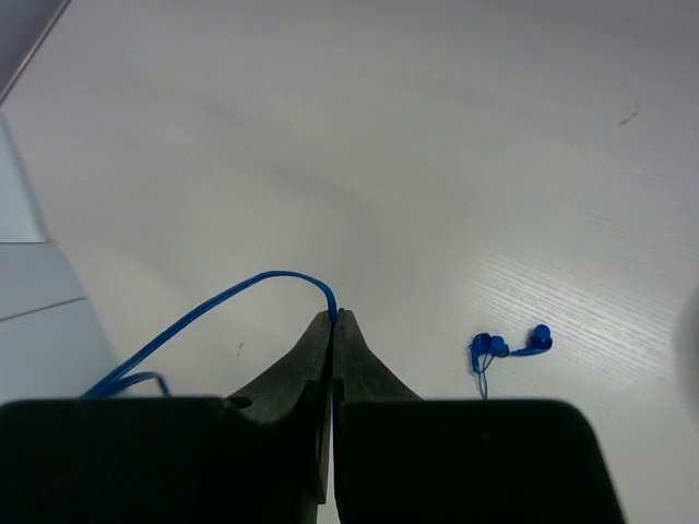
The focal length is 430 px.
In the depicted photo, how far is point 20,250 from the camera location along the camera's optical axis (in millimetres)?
453

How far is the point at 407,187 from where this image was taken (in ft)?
1.260

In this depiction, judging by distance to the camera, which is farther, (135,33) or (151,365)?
(135,33)

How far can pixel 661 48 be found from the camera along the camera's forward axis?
0.370 meters

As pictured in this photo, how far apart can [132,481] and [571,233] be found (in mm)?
373

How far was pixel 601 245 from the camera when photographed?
34.0 cm

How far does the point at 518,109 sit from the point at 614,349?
0.217 m

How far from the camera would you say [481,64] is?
1.314 feet

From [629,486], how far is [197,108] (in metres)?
0.503

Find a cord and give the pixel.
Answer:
(218, 300)

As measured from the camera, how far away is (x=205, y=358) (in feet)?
1.249

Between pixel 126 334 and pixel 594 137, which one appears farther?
pixel 126 334

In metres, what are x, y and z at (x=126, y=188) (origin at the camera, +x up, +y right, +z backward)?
(0.080, -0.234, -0.445)

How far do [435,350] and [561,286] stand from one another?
0.112 metres

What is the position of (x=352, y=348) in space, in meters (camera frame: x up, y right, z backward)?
(-0.021, 0.000, -0.107)

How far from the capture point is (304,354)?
10.2 cm

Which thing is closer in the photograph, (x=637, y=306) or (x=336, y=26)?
(x=637, y=306)

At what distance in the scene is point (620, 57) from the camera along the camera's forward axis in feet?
1.231
